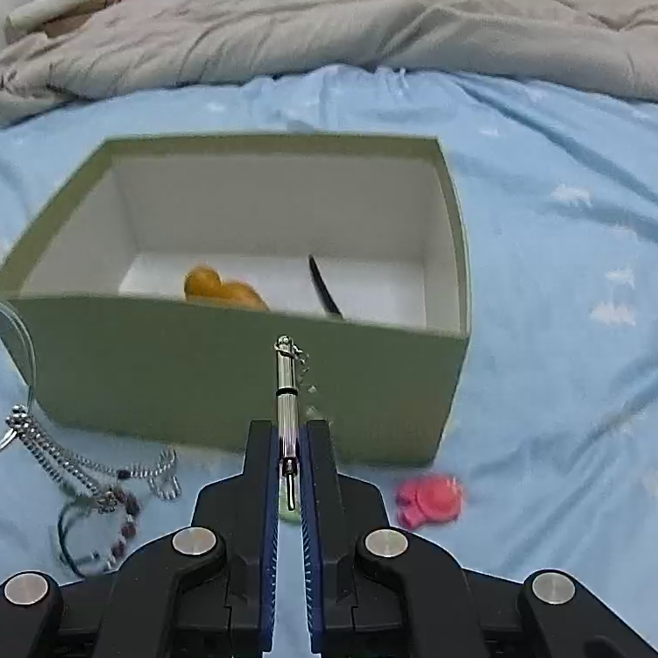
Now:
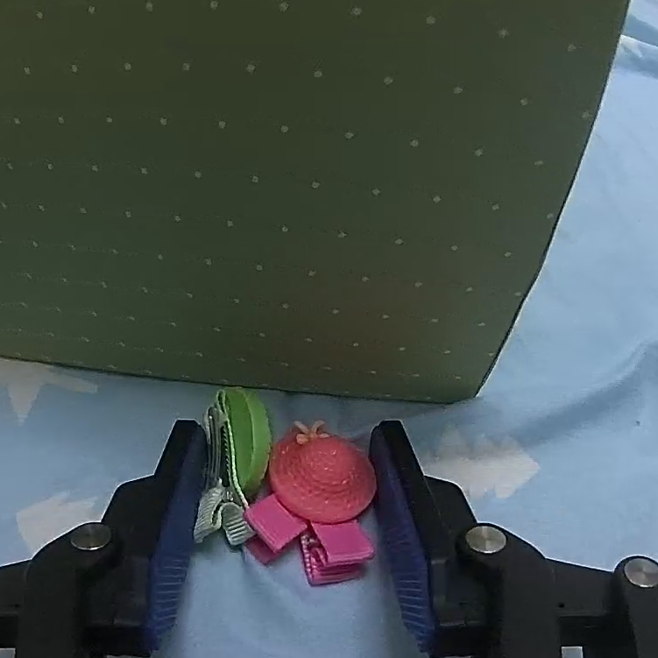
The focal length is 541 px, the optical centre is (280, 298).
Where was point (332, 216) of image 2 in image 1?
[362, 398]
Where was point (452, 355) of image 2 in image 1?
[416, 445]
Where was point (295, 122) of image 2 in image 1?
[349, 370]
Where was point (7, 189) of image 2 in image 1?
[222, 380]
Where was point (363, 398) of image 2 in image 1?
[377, 464]
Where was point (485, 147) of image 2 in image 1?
[418, 378]
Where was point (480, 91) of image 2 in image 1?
[414, 363]
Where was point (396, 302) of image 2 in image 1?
[389, 426]
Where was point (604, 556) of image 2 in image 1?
[489, 538]
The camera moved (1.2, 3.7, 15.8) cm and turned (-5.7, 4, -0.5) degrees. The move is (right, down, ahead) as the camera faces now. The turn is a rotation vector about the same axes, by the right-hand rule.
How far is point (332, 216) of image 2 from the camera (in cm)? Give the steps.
In image 1: (362, 398)
Lens distortion: small
With the camera's turn undone = (362, 398) rotated by (5.7, -4, 0.5) degrees = (322, 343)
Shift in y = 343 − 216 = 127 px
Pixels from centre = 343 − 298 = 45 px
Depth = (focal length × move down − pixels from centre × move ahead) / shift = (541 × 3.7 − 45 × 15.8) / 127 = (2001.7 − 711) / 127 = 1290.7 / 127 = 10.2 cm
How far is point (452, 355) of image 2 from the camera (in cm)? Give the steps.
In image 1: (416, 445)
Lens distortion: too large to triangulate
Depth ≈ 12.0 cm
